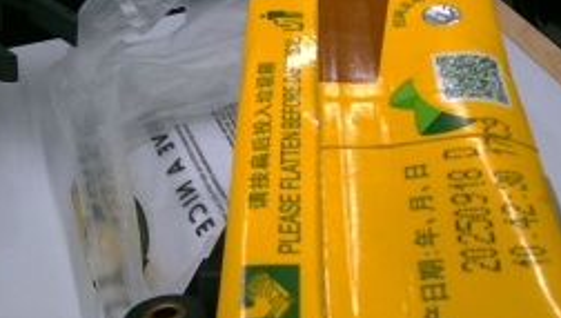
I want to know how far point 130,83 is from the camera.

394mm

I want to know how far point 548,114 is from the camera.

406mm

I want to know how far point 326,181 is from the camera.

76mm

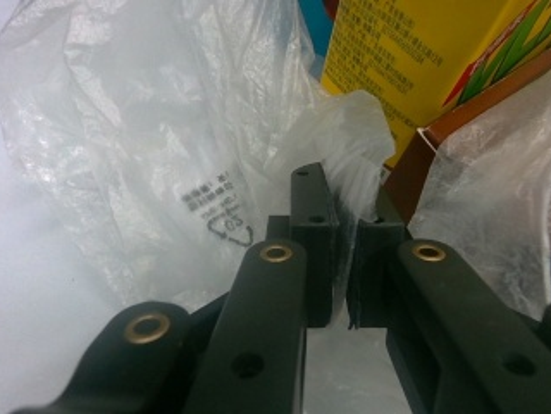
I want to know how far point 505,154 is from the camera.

86mm

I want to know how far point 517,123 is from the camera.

87mm

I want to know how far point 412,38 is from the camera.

86mm

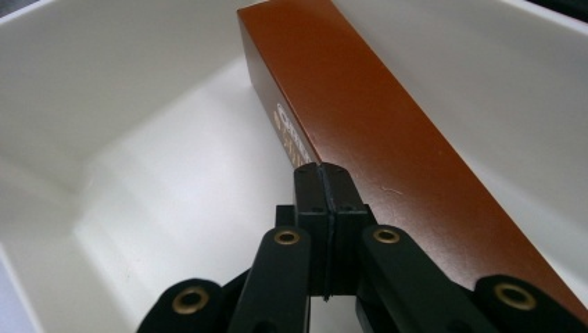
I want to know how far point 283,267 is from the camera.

60mm

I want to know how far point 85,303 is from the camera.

136mm

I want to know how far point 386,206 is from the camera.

110mm

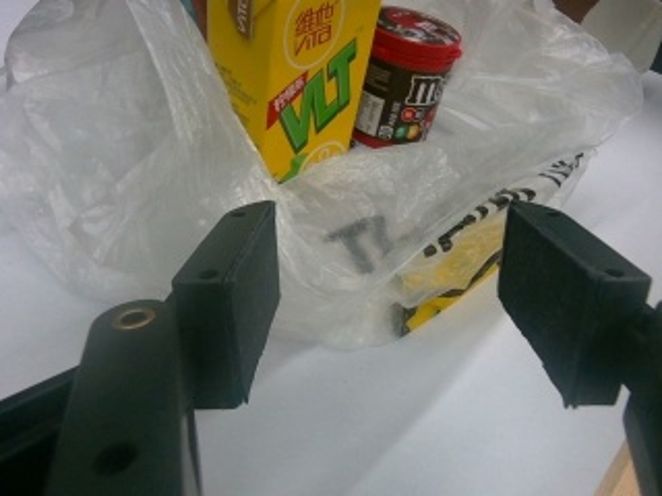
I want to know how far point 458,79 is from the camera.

311mm

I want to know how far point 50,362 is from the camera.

168mm

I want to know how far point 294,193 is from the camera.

155mm

